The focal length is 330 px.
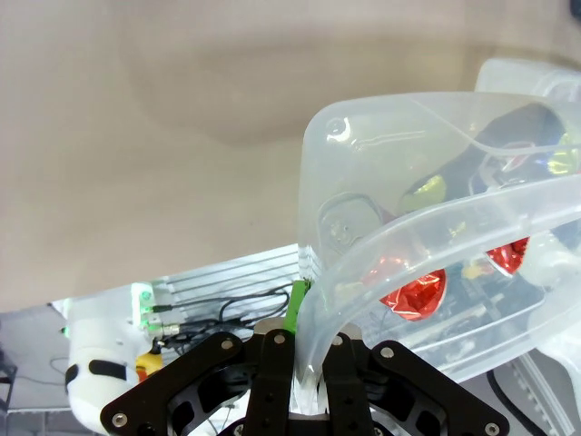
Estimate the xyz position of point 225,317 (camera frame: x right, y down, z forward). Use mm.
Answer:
(-136, 197, 655)

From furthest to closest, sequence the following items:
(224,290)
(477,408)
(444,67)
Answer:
1. (224,290)
2. (444,67)
3. (477,408)

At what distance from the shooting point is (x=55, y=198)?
9.82 inches

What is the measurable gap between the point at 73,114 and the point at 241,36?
146 millimetres

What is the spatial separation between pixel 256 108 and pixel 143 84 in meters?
0.10

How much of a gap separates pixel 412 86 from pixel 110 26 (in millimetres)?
272

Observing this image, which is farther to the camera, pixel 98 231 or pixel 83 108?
pixel 98 231

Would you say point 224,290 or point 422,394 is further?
point 224,290

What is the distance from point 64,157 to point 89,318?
30.0 centimetres

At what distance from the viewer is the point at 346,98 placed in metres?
0.28

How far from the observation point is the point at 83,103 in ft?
0.69

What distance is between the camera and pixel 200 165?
11.05 inches

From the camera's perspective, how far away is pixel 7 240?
253mm

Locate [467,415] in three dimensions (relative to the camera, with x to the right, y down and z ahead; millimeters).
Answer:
(53, 57, 76)

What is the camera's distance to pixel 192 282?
0.57 metres

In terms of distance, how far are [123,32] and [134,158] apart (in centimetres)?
10.8

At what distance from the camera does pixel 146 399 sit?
0.08 meters

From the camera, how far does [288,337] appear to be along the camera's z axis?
116 millimetres

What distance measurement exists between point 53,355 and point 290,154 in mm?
2404

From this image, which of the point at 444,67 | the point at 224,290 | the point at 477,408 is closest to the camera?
the point at 477,408

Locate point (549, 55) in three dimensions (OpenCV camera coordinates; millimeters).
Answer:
(351, -226, 302)

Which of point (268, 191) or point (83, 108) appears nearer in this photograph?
point (83, 108)

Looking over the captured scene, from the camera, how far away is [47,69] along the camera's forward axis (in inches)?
7.11
